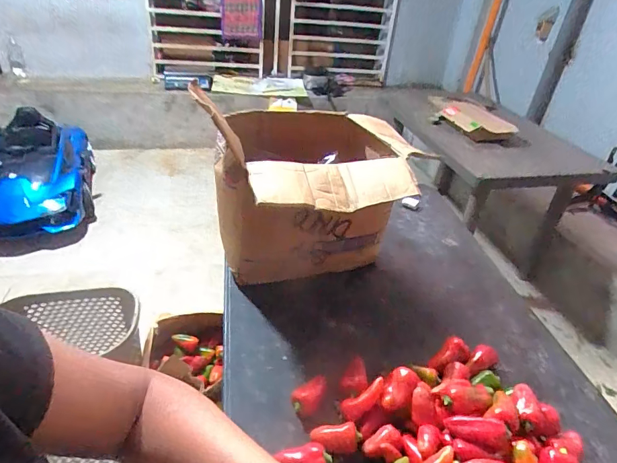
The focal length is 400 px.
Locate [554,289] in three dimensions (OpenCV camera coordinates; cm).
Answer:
(125.5, 29.6, 202.5)

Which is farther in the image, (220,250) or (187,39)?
(187,39)

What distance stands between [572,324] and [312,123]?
1768 mm

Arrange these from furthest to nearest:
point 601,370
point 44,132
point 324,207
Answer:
point 44,132 > point 601,370 > point 324,207

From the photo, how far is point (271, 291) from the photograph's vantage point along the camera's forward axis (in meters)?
0.941

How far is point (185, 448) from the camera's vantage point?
30.0 cm

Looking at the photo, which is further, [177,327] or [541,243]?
[541,243]

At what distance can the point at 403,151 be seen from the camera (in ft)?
3.015

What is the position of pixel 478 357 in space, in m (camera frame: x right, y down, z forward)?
(0.338, 0.251, 0.791)

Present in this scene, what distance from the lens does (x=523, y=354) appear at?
32.94 inches

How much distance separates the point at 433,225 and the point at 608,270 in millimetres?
1196

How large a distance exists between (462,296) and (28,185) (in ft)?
6.932

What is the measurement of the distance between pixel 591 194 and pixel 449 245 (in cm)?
164.4

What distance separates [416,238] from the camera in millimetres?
1203

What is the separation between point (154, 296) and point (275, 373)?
1.308 metres

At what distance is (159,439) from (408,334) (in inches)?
27.18

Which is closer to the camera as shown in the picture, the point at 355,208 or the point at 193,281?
the point at 355,208

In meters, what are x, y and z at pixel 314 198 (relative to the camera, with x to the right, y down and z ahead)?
(0.011, -0.065, 0.794)

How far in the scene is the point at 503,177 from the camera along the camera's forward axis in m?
1.746

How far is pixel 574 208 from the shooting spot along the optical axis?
2.392m

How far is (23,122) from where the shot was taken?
2.345 meters

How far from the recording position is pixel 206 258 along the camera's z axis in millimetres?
2130

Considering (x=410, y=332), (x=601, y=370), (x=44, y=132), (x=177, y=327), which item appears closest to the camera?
(x=410, y=332)
